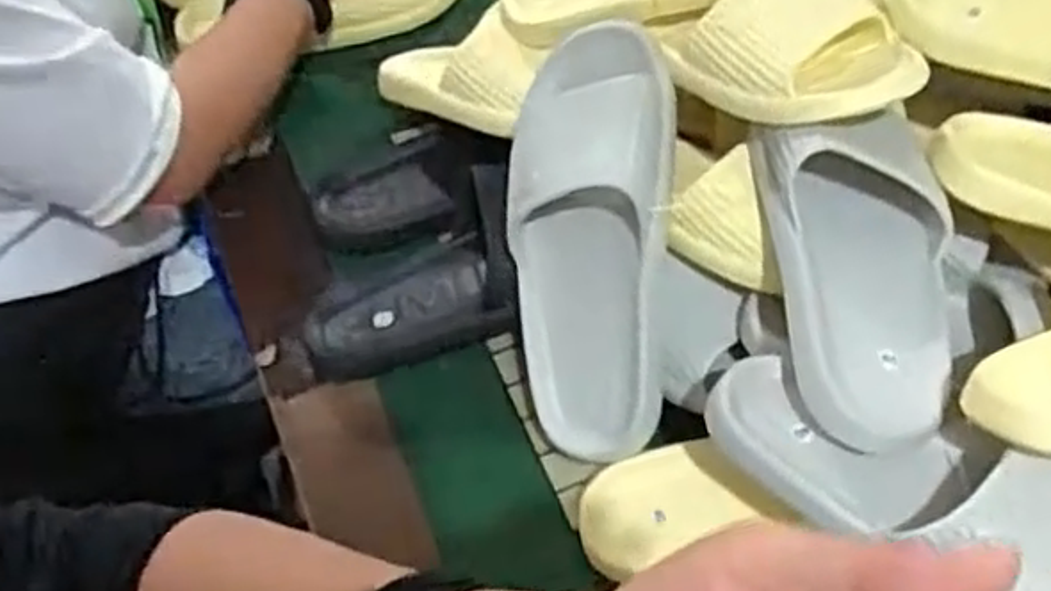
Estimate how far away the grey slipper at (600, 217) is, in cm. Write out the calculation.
Edges: (600, 24), (575, 462)
True span across the view ~ 28.2 cm
Apparent span = sqrt((600 - 575)**2 + (462 - 24)**2) = 439 px
Focal length ~ 1120 px
Distance from the camera = focal length * true span / apparent span = 1120 * 28.2 / 439 = 71.9 cm
